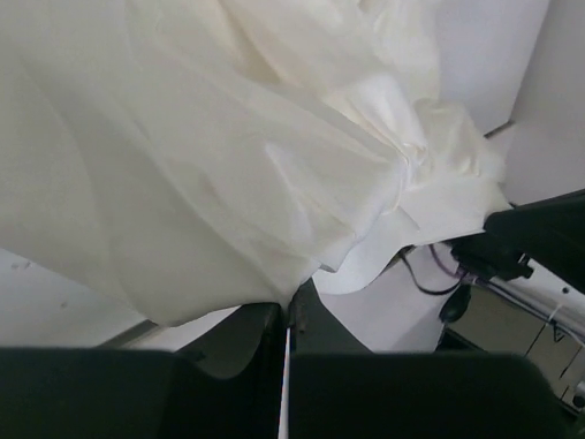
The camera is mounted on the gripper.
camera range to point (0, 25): 0.19 meters
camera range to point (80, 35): 0.20 meters
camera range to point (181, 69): 0.21 meters
